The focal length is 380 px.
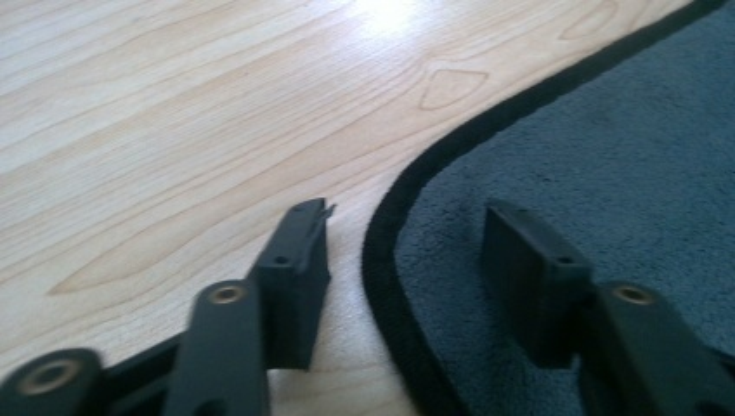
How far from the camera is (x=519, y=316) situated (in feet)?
0.259

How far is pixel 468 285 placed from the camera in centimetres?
9.4

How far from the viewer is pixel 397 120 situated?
0.133 meters

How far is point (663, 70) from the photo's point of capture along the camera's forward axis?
0.140 metres

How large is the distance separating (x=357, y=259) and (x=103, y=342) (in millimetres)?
73

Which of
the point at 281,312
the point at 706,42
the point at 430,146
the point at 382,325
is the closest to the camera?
the point at 281,312

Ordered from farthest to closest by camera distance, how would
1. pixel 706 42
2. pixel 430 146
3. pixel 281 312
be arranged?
pixel 706 42 → pixel 430 146 → pixel 281 312

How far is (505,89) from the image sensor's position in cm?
13.7

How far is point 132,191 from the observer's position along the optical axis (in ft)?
0.391

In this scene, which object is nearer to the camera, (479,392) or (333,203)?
(479,392)

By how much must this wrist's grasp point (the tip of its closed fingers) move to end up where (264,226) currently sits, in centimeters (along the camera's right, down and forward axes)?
(-4.1, -0.2, 0.2)

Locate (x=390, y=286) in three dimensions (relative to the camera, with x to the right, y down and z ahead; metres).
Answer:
(0.006, 0.019, 0.092)

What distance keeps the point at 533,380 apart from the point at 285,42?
0.459ft

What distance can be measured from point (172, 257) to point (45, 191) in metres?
0.049

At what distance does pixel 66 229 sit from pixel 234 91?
0.070 m

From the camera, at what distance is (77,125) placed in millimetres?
129

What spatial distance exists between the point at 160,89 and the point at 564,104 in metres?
0.143

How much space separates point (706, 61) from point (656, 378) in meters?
0.154

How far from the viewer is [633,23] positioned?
15.5 centimetres

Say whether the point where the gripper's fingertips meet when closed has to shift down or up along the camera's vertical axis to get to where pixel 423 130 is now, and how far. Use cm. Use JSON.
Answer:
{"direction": "up", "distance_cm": 3.4}

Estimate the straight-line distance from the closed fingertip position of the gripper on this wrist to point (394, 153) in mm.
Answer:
29

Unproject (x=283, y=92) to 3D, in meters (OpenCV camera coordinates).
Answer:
(-0.031, -0.042, 0.137)

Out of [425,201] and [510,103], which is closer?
[425,201]

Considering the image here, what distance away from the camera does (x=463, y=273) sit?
0.095 m

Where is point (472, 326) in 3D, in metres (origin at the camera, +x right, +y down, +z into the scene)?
(0.025, 0.028, 0.090)

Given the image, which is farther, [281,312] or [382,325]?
[382,325]

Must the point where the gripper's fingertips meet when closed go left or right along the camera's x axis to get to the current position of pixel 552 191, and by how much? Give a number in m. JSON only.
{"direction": "right", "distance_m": 0.044}
